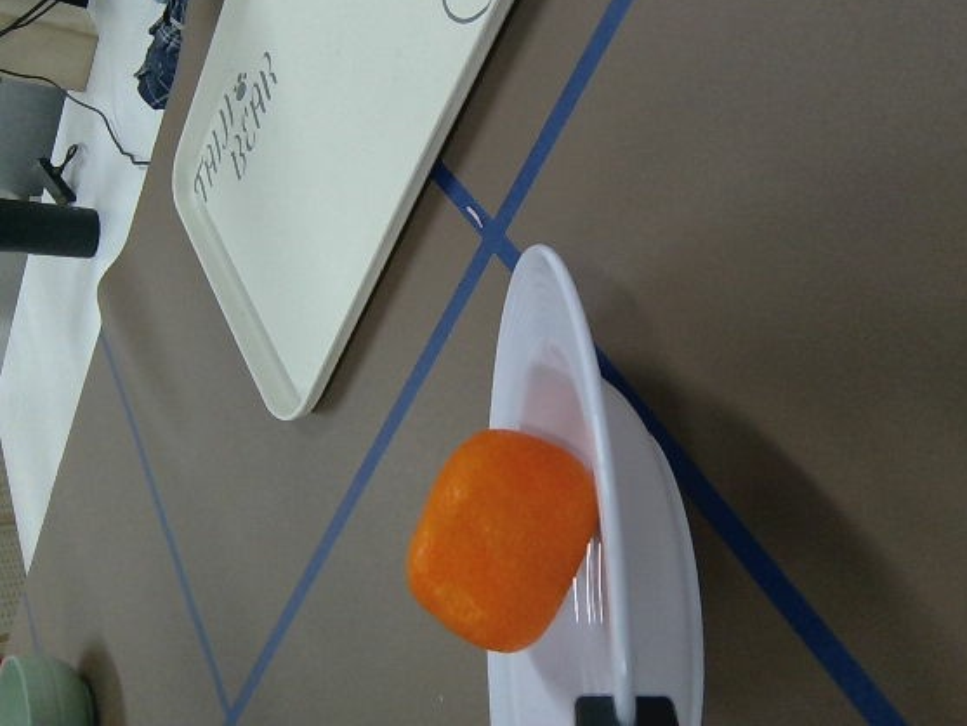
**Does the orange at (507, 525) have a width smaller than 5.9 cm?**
Yes

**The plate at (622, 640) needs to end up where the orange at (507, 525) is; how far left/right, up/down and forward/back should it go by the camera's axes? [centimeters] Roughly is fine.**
Left: 2 cm / up: 0 cm / forward: 6 cm

